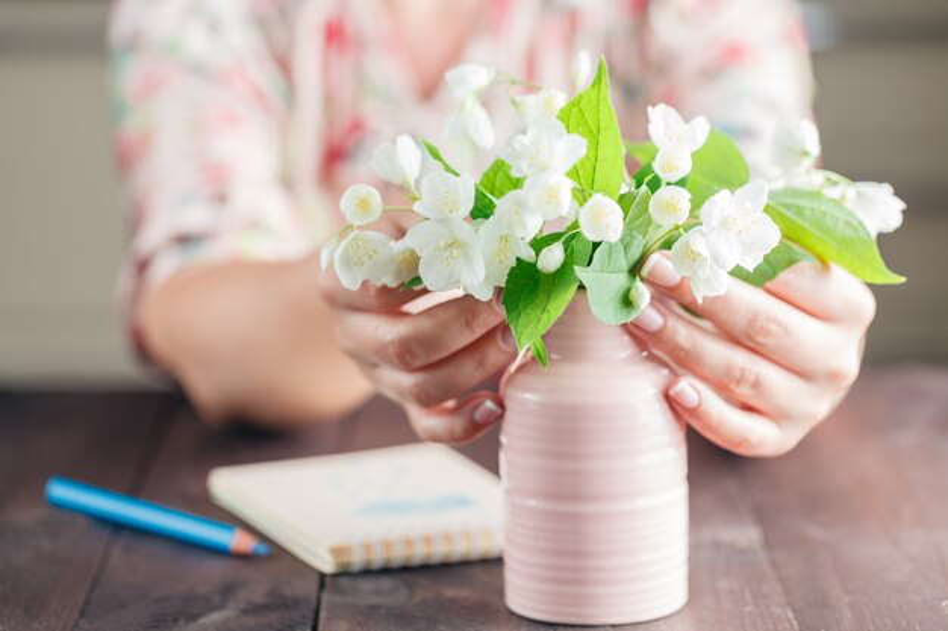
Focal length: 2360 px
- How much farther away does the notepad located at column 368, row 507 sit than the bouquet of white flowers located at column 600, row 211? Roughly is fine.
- 27 centimetres.
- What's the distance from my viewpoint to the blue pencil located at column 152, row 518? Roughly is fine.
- 126 centimetres.
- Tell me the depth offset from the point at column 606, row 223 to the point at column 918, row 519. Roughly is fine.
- 27 centimetres.
